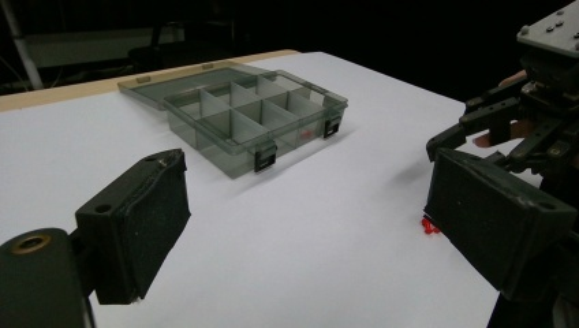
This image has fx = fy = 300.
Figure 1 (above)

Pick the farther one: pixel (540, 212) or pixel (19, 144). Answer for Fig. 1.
pixel (19, 144)
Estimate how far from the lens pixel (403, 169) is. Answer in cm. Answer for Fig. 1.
35 centimetres
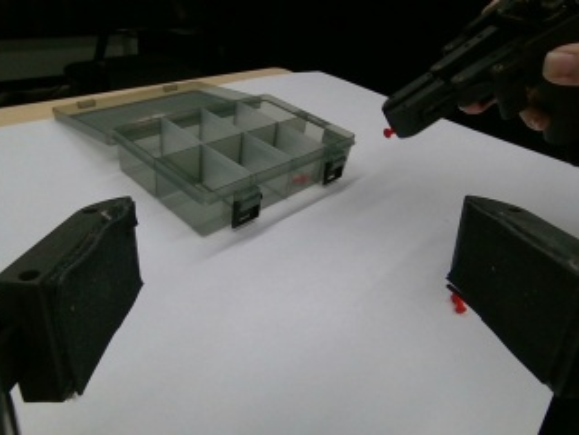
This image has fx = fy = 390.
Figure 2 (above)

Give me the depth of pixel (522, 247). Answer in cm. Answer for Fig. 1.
7 centimetres
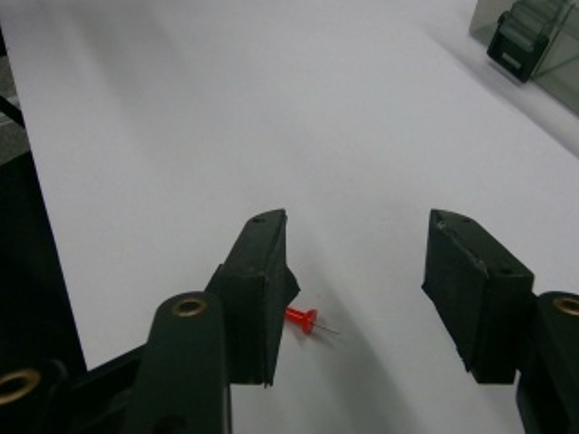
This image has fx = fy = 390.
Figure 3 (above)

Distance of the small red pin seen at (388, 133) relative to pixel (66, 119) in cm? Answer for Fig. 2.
33 centimetres
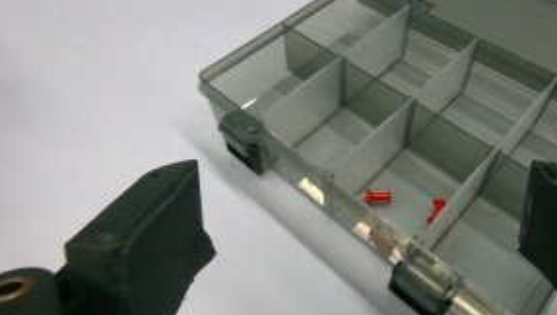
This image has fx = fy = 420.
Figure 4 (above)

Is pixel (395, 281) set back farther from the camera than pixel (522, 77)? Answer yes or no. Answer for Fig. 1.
no
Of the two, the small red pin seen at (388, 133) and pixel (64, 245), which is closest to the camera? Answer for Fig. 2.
pixel (64, 245)
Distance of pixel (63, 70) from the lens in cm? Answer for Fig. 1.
152 centimetres
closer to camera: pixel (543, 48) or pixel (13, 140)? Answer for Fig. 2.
pixel (543, 48)
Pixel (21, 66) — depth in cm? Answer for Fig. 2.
143 centimetres
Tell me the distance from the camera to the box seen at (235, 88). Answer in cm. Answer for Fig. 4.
26 centimetres
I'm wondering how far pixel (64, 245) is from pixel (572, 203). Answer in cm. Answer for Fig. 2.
53 centimetres
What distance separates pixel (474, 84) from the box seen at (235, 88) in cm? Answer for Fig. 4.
15 centimetres
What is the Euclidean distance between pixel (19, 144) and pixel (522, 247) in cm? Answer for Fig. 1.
41 centimetres
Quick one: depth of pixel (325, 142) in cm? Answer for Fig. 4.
25 centimetres
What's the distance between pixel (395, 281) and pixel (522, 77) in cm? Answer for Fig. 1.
22 centimetres
